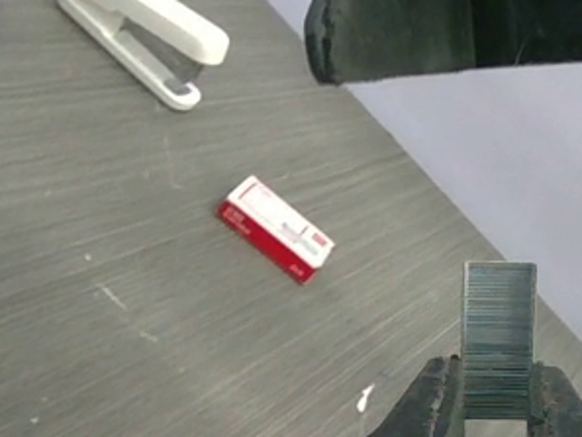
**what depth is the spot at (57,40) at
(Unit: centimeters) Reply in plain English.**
About 57.5 cm from the camera.

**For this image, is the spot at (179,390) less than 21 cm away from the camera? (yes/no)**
no

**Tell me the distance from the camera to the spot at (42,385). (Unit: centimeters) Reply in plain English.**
Looks like 38.2 cm.

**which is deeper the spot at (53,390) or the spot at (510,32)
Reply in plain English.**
The spot at (53,390) is the more distant one.

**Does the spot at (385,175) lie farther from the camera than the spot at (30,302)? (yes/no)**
yes

